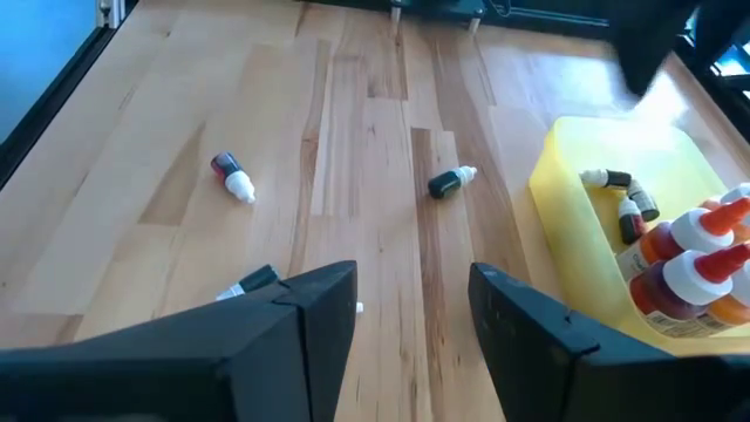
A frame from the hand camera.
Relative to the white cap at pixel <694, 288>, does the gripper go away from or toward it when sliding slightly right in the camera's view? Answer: Toward.
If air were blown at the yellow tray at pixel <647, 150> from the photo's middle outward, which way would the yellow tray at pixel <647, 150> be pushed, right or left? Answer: Right.
